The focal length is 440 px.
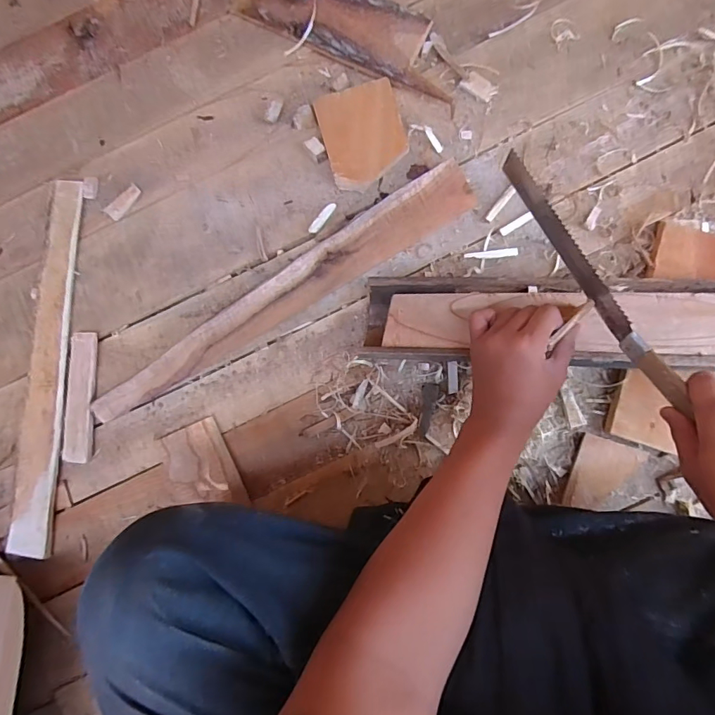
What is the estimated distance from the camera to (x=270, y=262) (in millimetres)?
529

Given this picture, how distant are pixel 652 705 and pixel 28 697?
60.2cm

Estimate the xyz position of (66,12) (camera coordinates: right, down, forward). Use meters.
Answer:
(-0.370, -0.439, 0.564)

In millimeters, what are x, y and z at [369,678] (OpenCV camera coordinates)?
(7, 190, 263)

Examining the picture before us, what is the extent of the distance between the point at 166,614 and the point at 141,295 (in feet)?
1.232

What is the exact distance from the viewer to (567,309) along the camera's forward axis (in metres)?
0.436

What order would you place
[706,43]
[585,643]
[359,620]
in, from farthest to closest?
1. [706,43]
2. [585,643]
3. [359,620]

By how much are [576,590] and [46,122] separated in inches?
29.50

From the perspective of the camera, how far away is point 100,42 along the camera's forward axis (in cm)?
56.2

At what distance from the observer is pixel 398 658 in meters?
0.278

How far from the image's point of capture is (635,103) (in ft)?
1.680

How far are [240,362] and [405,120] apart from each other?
1.147 ft

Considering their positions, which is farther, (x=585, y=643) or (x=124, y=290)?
(x=124, y=290)

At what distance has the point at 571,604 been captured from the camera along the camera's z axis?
0.327 metres

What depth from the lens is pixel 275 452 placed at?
514 millimetres

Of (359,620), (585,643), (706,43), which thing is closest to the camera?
(359,620)

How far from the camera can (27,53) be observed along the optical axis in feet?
1.843

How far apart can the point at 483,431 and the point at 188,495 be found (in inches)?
13.52

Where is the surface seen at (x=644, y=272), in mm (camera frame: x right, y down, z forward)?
(318, -94, 492)

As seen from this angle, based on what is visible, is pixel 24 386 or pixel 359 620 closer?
pixel 359 620

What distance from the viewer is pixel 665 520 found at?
0.377 meters

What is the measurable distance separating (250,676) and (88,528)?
353 mm

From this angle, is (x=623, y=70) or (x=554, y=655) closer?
(x=554, y=655)
